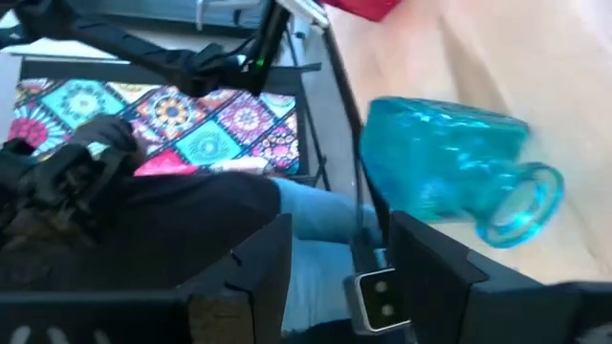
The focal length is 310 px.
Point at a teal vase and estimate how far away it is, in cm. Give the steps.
Location: (441, 147)
Edge pixels: (362, 135), (559, 201)
Span in the image = sqrt((559 - 362)^2 + (201 - 135)^2) = 208 px
Actual span: about 12.3 cm
Distance = focal length * actual span / span in the image = 310 * 12.3 / 208 = 18.3 cm
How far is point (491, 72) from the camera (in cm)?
19.6
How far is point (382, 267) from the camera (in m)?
0.263
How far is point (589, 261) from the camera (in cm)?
15.4
